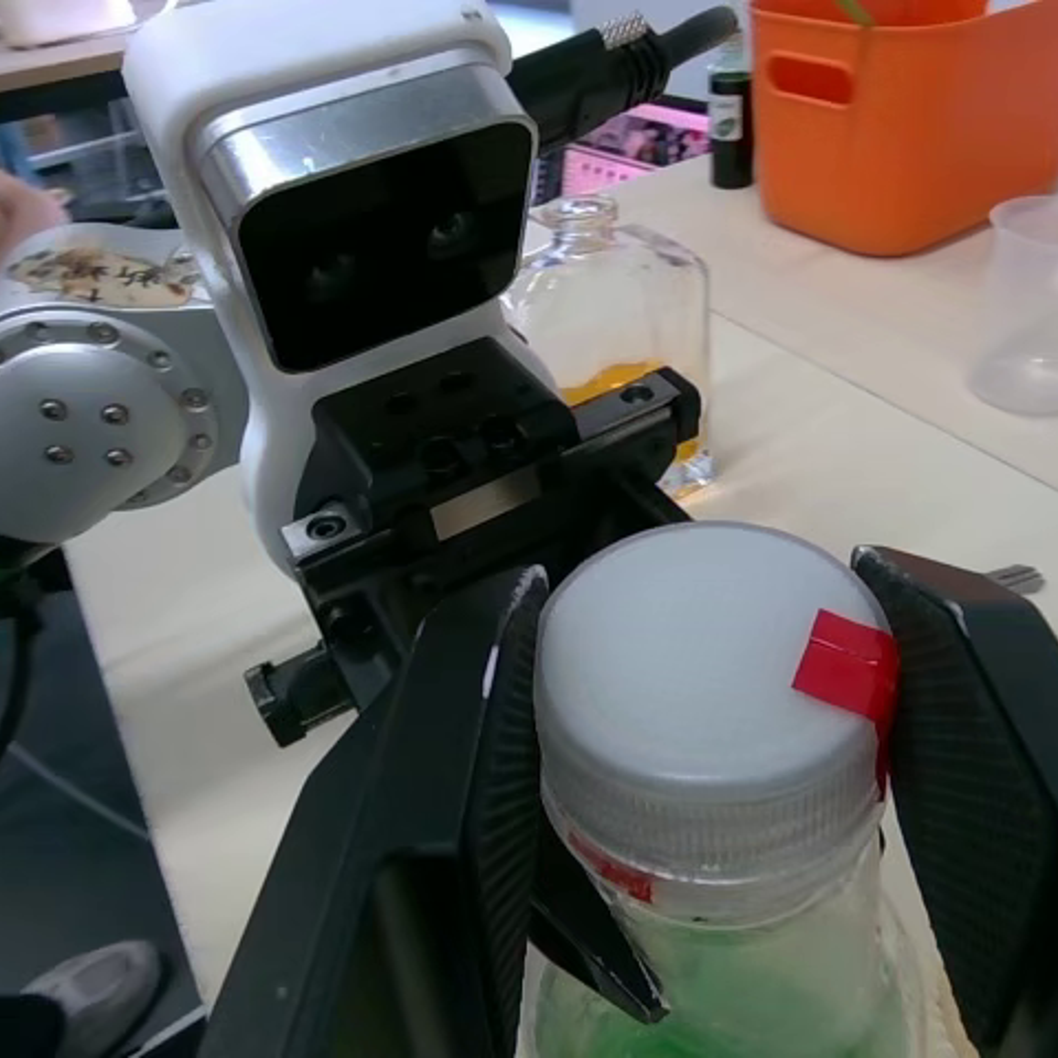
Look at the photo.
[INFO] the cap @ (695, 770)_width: 0.029 m
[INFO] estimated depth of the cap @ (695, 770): 0.075 m
